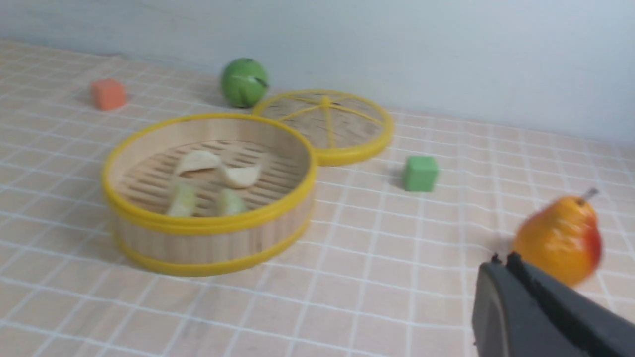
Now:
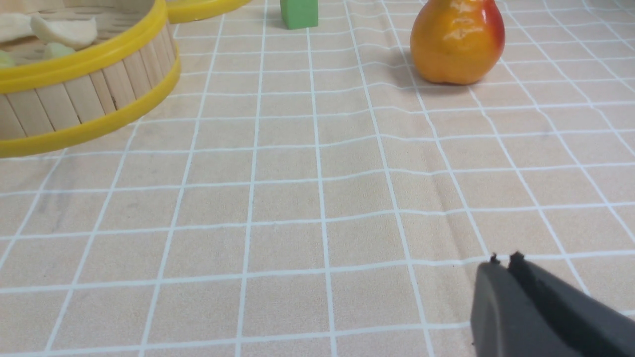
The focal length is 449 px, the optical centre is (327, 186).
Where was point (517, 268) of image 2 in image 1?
on the gripper
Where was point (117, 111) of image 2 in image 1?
[258, 253]
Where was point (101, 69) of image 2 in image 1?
[258, 225]
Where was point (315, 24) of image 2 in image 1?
[430, 190]
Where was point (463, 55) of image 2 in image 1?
[559, 271]
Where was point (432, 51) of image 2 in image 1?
[530, 259]
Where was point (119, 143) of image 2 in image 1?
[253, 280]
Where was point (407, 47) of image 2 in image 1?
[509, 234]
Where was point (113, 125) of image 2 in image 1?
[252, 263]
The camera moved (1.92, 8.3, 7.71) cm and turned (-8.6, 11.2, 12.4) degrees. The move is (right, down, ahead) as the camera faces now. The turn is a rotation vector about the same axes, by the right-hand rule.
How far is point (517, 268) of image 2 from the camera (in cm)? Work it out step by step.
In image 1: it moves with the camera, so can't triangulate
Depth by eye ≈ 10.4 cm
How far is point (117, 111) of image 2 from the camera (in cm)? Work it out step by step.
In image 1: (258, 253)
Lens distortion: small
Without the rotation = (258, 253) rotated by (8.6, -11.2, -12.4) degrees = (176, 210)
Parallax in y = 210 − 111 = 99 px
Pixels from centre = 210 − 186 = 24 px
Depth = (focal length × move down − pixels from centre × move ahead) / parallax = (449 × 8.3 − 24 × 7.71) / 99 = (3726.7 − 185.04) / 99 = 3541.66 / 99 = 35.8 cm
